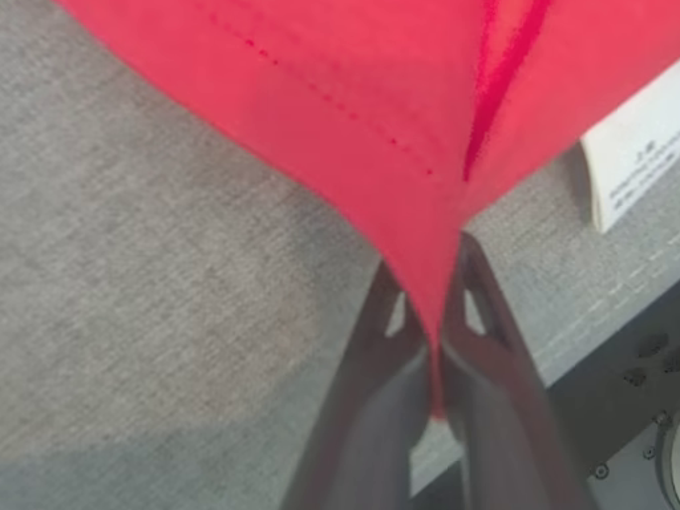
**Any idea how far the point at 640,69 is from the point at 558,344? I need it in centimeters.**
5.9

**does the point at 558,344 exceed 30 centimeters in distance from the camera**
No.

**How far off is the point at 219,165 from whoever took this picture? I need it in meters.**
0.115

